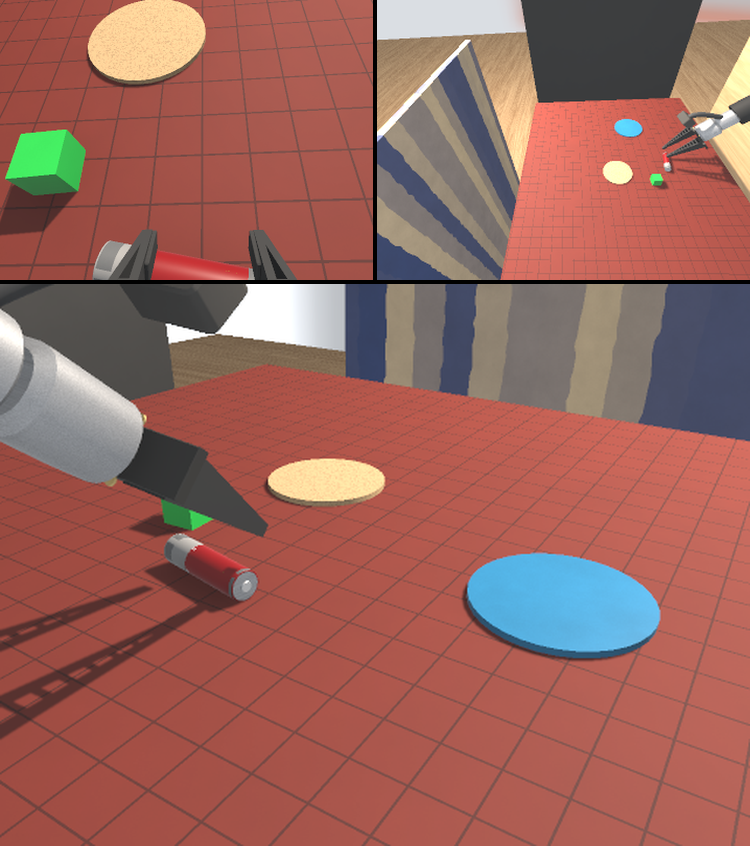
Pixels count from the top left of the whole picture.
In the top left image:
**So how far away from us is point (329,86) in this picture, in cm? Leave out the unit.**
17.5

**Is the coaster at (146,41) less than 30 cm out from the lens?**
yes

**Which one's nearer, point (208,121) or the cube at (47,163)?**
cube at (47,163)

